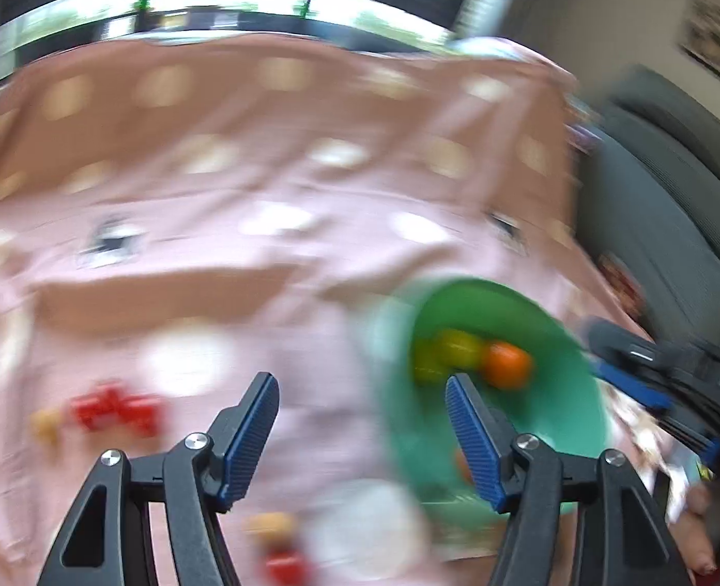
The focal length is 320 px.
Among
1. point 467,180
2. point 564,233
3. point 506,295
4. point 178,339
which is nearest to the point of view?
point 178,339

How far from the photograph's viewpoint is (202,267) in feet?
0.79

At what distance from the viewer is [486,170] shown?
509mm

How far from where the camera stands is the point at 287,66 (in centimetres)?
42.0

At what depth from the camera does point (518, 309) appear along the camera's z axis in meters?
0.27

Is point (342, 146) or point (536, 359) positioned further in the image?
point (342, 146)

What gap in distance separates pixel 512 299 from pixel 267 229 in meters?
0.25

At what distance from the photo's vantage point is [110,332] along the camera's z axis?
203mm

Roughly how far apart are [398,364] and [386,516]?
9.6 centimetres

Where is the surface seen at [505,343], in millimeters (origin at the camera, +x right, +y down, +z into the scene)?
(141, 49, 282)

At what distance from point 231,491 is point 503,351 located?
0.26 meters

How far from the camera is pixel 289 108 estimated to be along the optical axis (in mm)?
431

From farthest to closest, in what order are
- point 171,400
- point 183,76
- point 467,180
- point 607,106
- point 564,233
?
point 607,106, point 564,233, point 467,180, point 183,76, point 171,400

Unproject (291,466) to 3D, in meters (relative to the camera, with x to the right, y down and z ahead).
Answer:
(-0.045, 0.112, 0.181)

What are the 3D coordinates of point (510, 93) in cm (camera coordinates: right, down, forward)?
(29.5, -39.4, 48.4)

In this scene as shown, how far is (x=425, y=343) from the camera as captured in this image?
263 mm

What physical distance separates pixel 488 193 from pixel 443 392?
39.9cm

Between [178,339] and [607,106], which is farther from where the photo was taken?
[607,106]

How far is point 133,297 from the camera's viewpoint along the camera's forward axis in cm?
21.5

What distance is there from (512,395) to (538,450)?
23.4cm

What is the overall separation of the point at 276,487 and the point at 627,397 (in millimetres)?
457

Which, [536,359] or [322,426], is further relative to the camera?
[536,359]

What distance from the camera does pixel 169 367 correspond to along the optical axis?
0.681 ft
